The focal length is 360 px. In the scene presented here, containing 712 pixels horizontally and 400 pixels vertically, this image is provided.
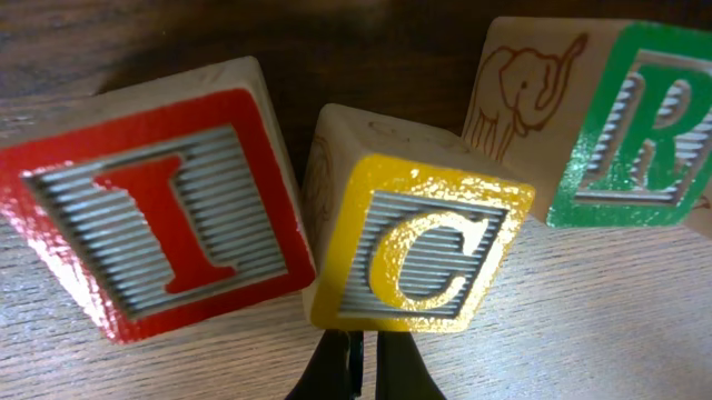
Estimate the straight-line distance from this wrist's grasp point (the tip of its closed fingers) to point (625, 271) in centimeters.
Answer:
9.2

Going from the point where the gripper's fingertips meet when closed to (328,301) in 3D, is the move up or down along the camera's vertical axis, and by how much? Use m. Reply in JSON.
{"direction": "up", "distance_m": 0.018}

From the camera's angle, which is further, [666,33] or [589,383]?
[589,383]

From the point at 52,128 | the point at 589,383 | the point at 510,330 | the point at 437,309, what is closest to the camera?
the point at 52,128

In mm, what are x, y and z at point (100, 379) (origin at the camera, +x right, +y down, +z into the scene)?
(-65, 45, 91)

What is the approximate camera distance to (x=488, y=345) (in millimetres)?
118

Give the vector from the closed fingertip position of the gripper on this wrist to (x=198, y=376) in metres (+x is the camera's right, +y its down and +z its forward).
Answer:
(-0.042, 0.014, 0.002)

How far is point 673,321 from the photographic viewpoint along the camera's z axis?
0.135 metres

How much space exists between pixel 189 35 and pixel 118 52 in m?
0.012

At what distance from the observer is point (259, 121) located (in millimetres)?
42

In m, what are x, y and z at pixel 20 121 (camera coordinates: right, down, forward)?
(-0.058, -0.014, 0.062)

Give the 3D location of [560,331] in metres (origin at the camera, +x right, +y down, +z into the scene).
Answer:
(0.070, 0.045, 0.123)

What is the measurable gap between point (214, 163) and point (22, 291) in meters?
0.067

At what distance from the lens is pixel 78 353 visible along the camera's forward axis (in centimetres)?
8.6

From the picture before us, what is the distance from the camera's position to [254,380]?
4.04 inches

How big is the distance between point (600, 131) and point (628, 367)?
0.463 ft

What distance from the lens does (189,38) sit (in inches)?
2.43

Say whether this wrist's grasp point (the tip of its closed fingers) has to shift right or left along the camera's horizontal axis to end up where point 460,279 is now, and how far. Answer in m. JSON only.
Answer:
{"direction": "right", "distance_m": 0.018}

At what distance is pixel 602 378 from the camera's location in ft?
0.471

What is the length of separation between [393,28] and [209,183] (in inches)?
1.81

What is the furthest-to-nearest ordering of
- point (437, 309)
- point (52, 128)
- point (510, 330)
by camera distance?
point (510, 330)
point (437, 309)
point (52, 128)

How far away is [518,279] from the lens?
107mm

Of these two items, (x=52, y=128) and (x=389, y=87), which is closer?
(x=52, y=128)

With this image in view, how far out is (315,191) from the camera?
6.4 centimetres

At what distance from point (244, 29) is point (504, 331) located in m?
0.113

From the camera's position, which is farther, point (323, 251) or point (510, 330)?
point (510, 330)

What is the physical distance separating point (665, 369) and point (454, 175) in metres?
0.173
